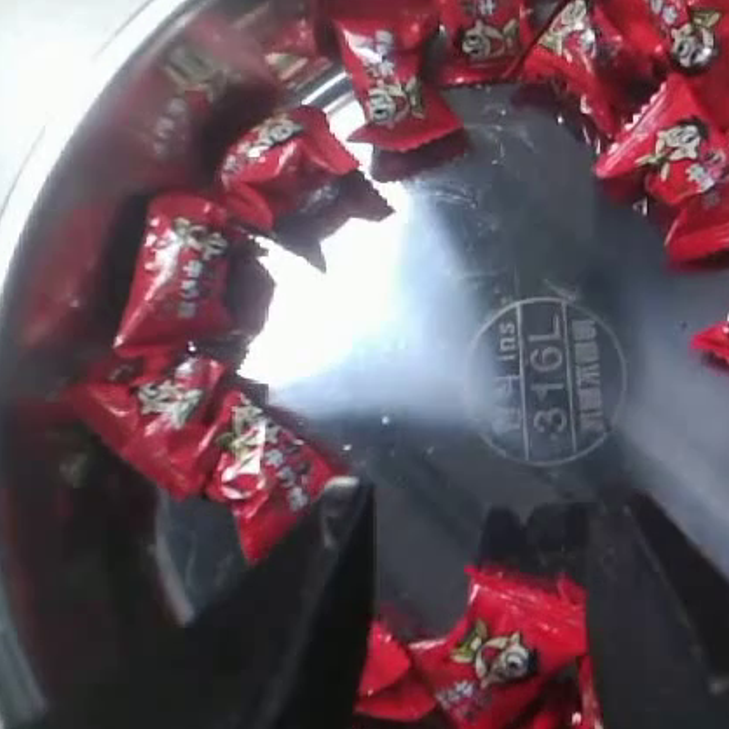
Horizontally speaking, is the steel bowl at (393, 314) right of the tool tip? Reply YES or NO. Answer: NO.
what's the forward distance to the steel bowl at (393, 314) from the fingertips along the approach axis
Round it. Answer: 9 centimeters.
